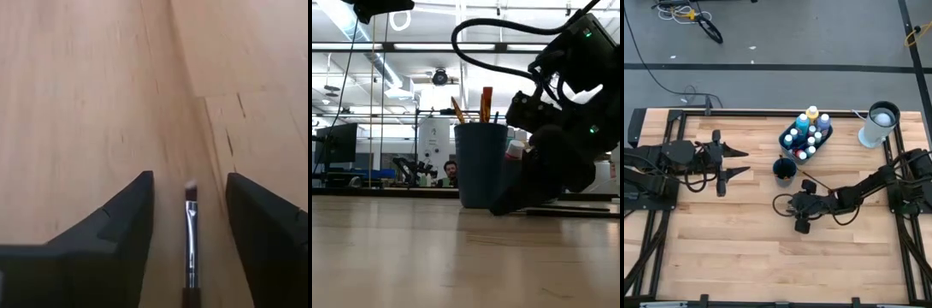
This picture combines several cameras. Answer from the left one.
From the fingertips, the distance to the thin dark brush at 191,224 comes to 0.5 inches.
